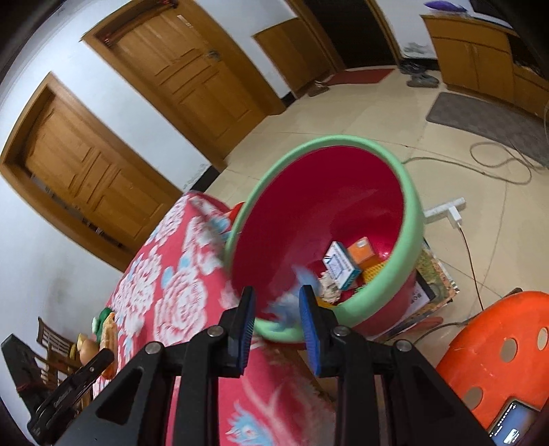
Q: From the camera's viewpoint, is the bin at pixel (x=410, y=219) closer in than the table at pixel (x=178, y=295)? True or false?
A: True
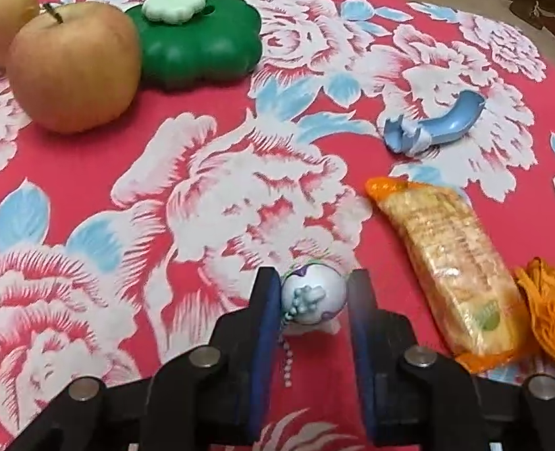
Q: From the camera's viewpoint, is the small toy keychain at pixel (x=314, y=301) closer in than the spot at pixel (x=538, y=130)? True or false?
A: True
